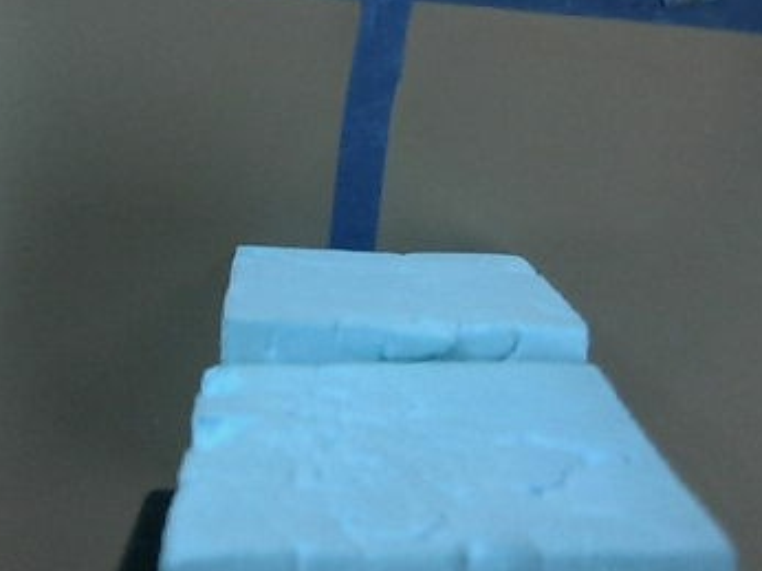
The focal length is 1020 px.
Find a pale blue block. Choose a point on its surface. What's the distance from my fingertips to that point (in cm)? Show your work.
Where the fingertips would meet: pixel (402, 536), depth ~ 16.0 cm
Pale blue block: pixel (439, 550), depth ~ 11.1 cm
Forward = object depth - fingertip depth = 11.1 - 16.0 = -4.9 cm
Right of the fingertips ~ 0.0 cm
Down from the fingertips ~ -1.6 cm
Total distance = sqrt(forward**2 + right**2 + down**2) = sqrt((-4.9)**2 + 0.0**2 + (-1.6)**2) = 5.2 cm
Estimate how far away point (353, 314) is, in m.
0.164
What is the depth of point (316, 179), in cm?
21.6
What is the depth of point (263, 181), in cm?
21.6
